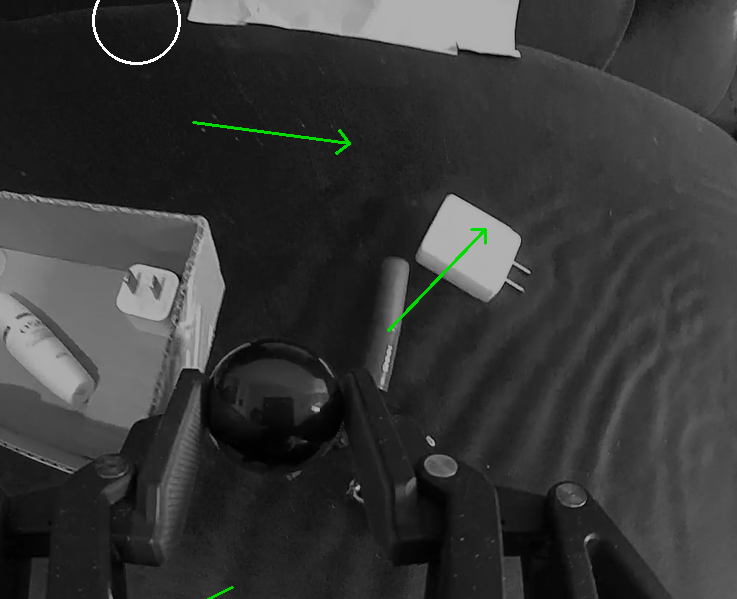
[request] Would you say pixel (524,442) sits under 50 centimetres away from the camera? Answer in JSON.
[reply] {"estimate": true}
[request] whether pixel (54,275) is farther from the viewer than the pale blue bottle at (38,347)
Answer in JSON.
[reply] {"estimate": true}
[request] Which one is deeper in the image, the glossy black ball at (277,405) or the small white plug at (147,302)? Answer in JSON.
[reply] {"estimate": "small white plug"}
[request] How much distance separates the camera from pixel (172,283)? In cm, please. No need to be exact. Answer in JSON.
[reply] {"estimate_cm": 20}
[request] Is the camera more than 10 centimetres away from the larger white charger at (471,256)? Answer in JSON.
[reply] {"estimate": true}
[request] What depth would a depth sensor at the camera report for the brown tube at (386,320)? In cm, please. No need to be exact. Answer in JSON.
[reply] {"estimate_cm": 24}
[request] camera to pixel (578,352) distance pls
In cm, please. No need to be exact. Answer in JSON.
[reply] {"estimate_cm": 26}
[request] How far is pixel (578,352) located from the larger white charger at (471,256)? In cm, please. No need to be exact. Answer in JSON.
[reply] {"estimate_cm": 10}
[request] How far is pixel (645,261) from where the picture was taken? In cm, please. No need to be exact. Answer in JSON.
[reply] {"estimate_cm": 29}
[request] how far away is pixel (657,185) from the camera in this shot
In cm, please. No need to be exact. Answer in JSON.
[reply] {"estimate_cm": 33}
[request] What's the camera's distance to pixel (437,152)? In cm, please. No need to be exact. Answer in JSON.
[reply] {"estimate_cm": 30}
